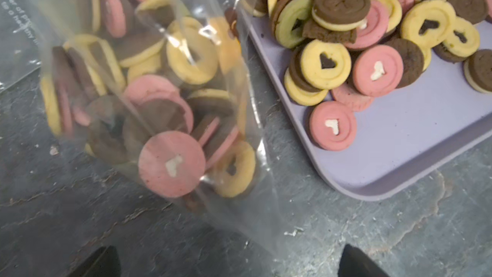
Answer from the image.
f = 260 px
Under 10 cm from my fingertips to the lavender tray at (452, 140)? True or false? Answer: False.
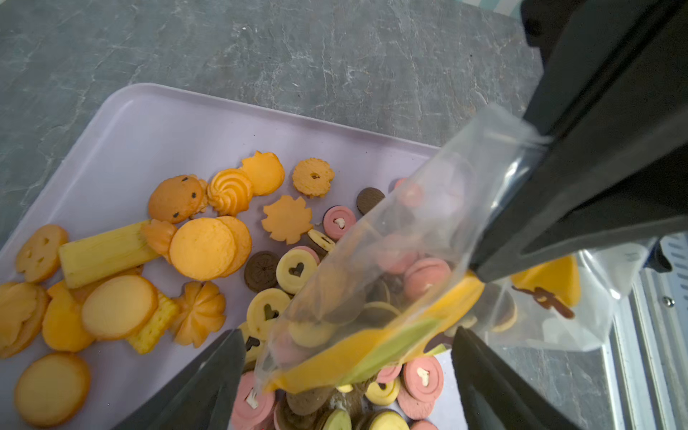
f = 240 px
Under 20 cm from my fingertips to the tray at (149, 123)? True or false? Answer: False.
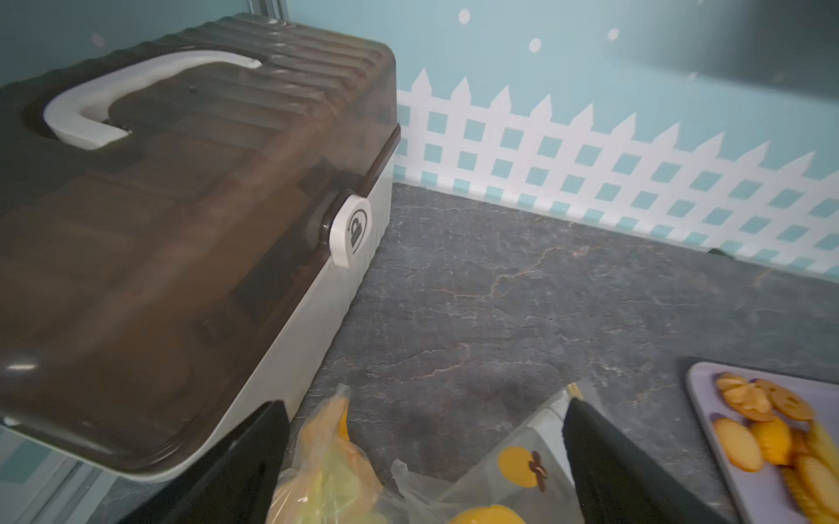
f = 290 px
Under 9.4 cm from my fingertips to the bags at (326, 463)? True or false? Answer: False.
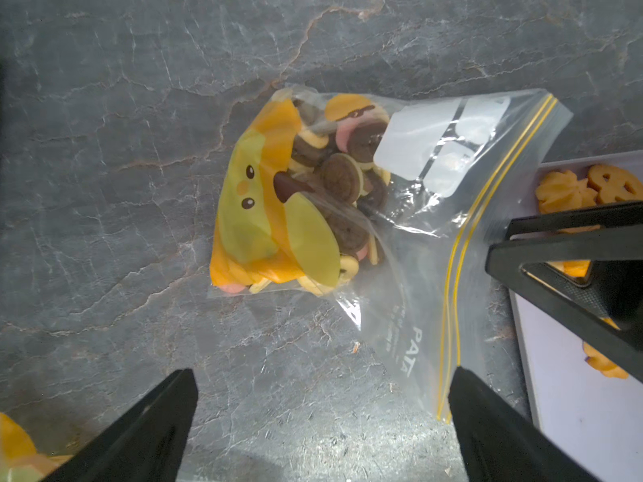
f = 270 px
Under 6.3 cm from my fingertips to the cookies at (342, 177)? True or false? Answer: False.
